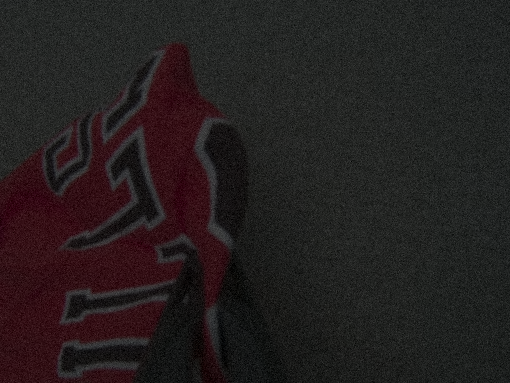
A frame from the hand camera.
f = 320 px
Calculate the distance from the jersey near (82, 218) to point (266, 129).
3.4 in
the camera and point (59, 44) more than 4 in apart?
yes
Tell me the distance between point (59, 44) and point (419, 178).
10.2 in
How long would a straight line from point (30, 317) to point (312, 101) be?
6.0 in
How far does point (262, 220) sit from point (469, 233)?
2.6 in
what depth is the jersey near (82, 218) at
4.9 in
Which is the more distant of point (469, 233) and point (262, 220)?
point (262, 220)
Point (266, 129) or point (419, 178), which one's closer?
point (419, 178)
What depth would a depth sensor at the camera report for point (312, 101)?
5.7 in
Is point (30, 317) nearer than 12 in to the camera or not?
yes
